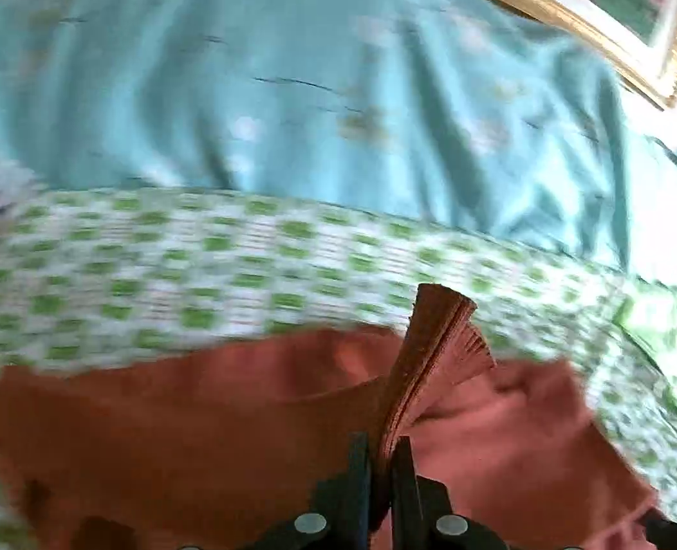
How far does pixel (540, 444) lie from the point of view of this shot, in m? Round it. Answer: 0.30
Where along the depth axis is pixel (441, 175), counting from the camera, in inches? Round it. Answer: 18
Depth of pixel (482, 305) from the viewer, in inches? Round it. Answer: 18
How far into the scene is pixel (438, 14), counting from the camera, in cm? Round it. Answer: 38
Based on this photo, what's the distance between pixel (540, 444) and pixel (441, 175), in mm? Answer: 327
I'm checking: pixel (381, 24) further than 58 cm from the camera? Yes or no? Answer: No
